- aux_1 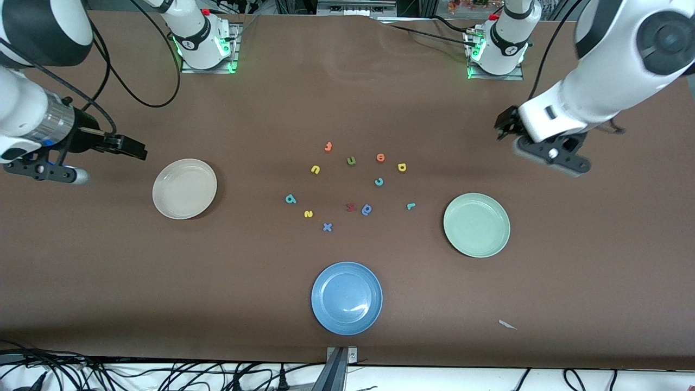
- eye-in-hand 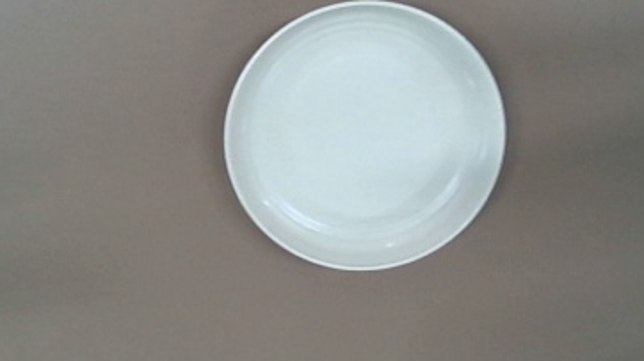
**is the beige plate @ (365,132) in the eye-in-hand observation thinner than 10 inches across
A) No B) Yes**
B

